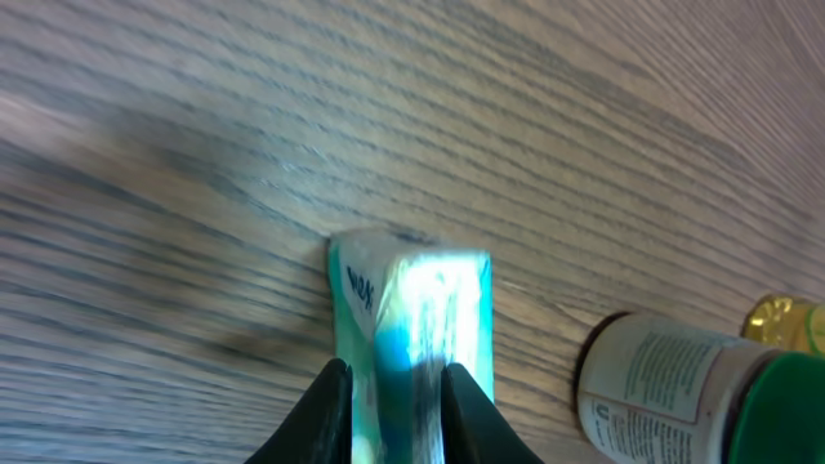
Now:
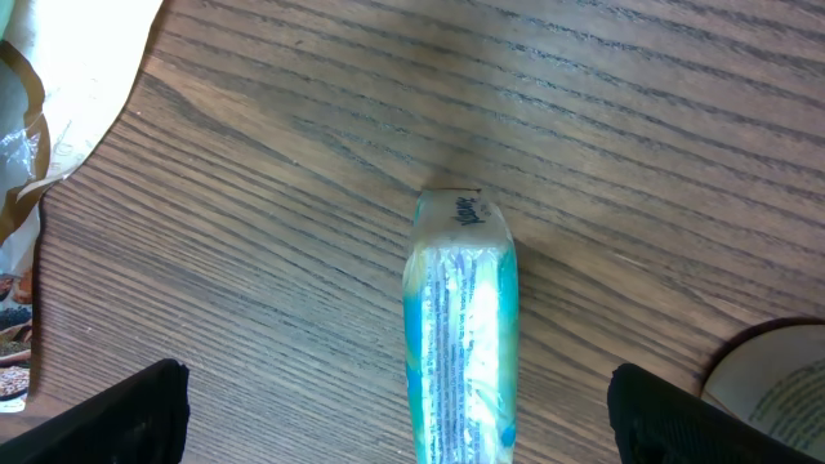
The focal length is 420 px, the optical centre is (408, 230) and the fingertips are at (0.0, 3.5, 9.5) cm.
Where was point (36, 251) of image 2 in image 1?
out of view
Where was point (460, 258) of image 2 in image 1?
[442, 274]
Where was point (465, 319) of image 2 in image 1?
[448, 344]
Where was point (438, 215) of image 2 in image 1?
[385, 245]
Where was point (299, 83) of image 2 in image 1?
[178, 111]
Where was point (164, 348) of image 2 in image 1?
out of view
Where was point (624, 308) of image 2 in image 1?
[515, 332]
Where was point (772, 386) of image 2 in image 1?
[630, 365]
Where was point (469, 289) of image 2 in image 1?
[452, 307]
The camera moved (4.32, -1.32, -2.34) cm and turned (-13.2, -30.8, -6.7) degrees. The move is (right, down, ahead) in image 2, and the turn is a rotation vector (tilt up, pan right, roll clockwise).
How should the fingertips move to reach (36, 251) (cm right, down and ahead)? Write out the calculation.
In image 1: out of view, so can't triangulate
Estimated depth ~ 16.8 cm
Right of the camera ~ -15.1 cm
Down from the camera ~ 0.9 cm
Offset = (right, down, depth) - fingertips = (-15.1, 0.9, 16.8) - (0.0, 3.5, 9.5) = (-15.1, -2.6, 7.3) cm
Would the fingertips close on that exact spot? no
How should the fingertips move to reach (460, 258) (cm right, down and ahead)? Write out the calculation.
In image 1: (442, 274)
Lens distortion: small
Without the rotation = (442, 274) rotated by (13.2, 30.8, 6.7) degrees = (707, 193)
Disparity in x = 707 - 460 = 247 px
Pixels from centre = 707 - 408 = 299 px
Depth = (focal length * move right - pixels from centre * move ahead) / disparity = (420 * 4.32 - 299 * (-2.34)) / 247 = (1814.4 - (-699.66)) / 247 = 2514.06 / 247 = 10.2 cm
Right of the camera = (x - centre x) * depth / focal length = (460 - 408) * 10.2 / 420 = 1.3 cm
Down from the camera = (y - centre y) * depth / focal length = (258 - 230) * 10.2 / 420 = 0.7 cm
Offset = (right, down, depth) - fingertips = (1.3, 0.7, 10.2) - (0.0, 3.5, 9.5) = (1.3, -2.8, 0.7) cm
Would the fingertips close on that exact spot? no
